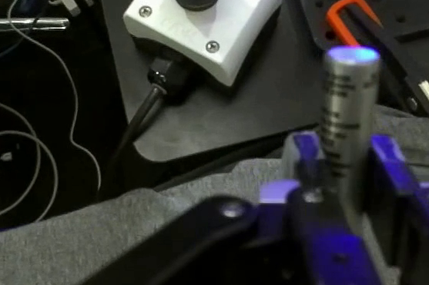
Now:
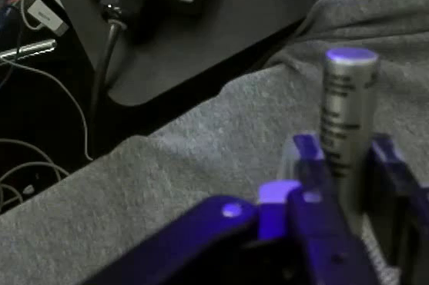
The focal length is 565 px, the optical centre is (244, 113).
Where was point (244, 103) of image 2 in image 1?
[252, 185]
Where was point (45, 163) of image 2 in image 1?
[29, 135]
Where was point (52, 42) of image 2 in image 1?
[65, 21]
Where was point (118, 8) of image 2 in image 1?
[163, 76]
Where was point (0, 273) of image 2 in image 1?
[1, 283]
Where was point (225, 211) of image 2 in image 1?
on the gripper
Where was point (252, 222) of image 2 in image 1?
on the gripper
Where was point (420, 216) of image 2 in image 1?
on the gripper
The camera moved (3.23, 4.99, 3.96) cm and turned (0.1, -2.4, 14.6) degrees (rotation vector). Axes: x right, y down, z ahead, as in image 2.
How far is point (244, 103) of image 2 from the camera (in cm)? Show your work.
Same point in image 1: (252, 185)
Lens distortion: small
Corrected for the turn = (252, 185) rotated by (-0.1, 2.4, -14.6) degrees = (294, 179)
Shift in y = 179 - 103 = 76 px
Pixels from centre = 179 - 113 = 66 px
Depth = (focal length * move down - pixels from centre * move ahead) / shift = (565 * 4.99 - 66 * 3.96) / 76 = (2819.35 - 261.36) / 76 = 2557.99 / 76 = 33.7 cm
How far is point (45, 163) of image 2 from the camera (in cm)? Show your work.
Same point in image 1: (29, 135)
Lens distortion: small
Corrected for the turn = (29, 135) rotated by (-0.1, 2.4, -14.6) degrees = (68, 185)
Shift in x = 68 - 45 = 23 px
Pixels from centre = 68 - 244 = -176 px
Depth = (focal length * move right - pixels from centre * move ahead) / shift = (565 * 3.23 - (-176) * 3.96) / 23 = (1824.95 - (-696.96)) / 23 = 2521.91 / 23 = 109.6 cm
